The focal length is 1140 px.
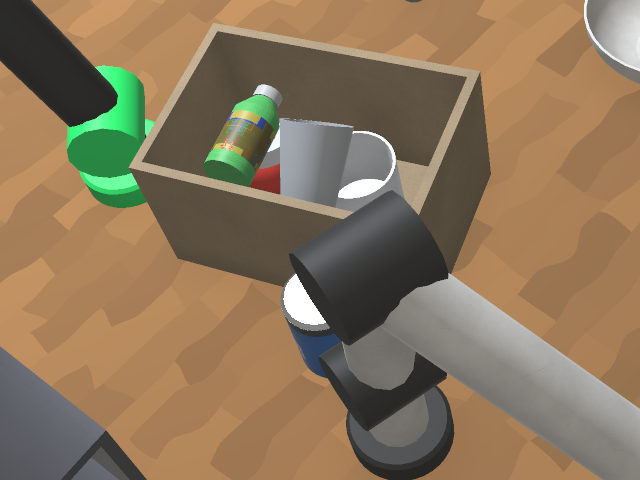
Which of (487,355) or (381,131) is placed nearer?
(487,355)

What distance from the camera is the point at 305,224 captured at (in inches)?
42.81

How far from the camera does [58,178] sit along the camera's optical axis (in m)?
1.371

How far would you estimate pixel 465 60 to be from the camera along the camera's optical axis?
135.4cm

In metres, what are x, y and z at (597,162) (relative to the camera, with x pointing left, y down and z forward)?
(-0.302, -0.084, 1.238)

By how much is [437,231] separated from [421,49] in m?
0.348

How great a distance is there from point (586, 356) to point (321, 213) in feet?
0.983

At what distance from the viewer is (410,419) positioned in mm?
1023

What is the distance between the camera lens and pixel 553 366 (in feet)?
2.651

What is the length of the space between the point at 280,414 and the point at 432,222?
0.248 metres

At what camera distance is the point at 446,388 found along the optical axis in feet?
3.687

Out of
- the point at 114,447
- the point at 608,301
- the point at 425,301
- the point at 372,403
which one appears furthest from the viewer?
the point at 608,301

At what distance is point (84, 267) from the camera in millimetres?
1290

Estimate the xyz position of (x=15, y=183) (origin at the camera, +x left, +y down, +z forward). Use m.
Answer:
(0.369, -0.068, 1.380)

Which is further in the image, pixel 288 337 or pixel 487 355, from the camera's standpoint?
pixel 288 337

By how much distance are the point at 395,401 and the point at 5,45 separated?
52.4cm

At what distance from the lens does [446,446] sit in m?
1.068
